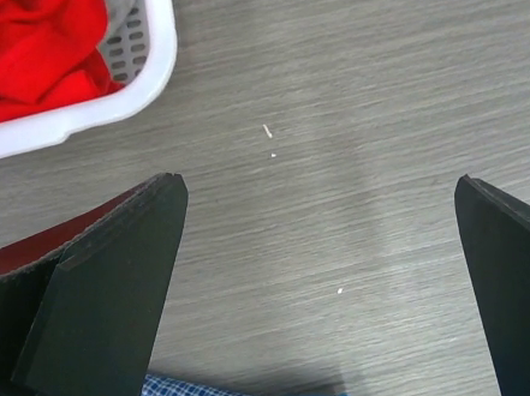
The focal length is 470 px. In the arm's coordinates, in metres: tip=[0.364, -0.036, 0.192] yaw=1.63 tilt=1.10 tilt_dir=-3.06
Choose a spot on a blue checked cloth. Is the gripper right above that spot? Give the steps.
Blue checked cloth: pixel (165, 395)
Spot straight below the gripper: (331, 212)
Gap right in the image ≈ -0.100 m
Gap up in the image ≈ -0.110 m
Image right, in the arm's axes = (cos(yaw), sin(yaw)) = (cos(1.63), sin(1.63)) = (-0.059, 0.998)
Image up, in the arm's axes = (-sin(yaw), cos(yaw)) = (-0.998, -0.059)
Move = gap right × image right + gap up × image up = -0.100 × (-0.059, 0.998) + (-0.110) × (-0.998, -0.059) = (0.116, -0.093) m
New position = tip + move = (0.364, -0.036) + (0.116, -0.093) = (0.480, -0.129) m
Length of the move = √(0.116² + (-0.093)²) = 0.149 m
Lined up (within 0.02 m)? 0.149 ≥ 0.02, so no
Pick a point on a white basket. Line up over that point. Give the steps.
White basket: pixel (125, 54)
Spot straight below the gripper: (331, 212)
Gap right in the image ≈ -0.146 m
Gap up in the image ≈ 0.111 m
Image right, in the arm's axes = (cos(yaw), sin(yaw)) = (cos(1.63), sin(1.63)) = (-0.059, 0.998)
Image up, in the arm's axes = (-sin(yaw), cos(yaw)) = (-0.998, -0.059)
Move = gap right × image right + gap up × image up = -0.146 × (-0.059, 0.998) + 0.111 × (-0.998, -0.059) = (-0.102, -0.152) m
New position = tip + move = (0.364, -0.036) + (-0.102, -0.152) = (0.262, -0.188) m
Length of the move = √((-0.102)² + (-0.152)²) = 0.183 m
Lined up to begin with (within 0.02 m)? 0.183 ≥ 0.02, so no
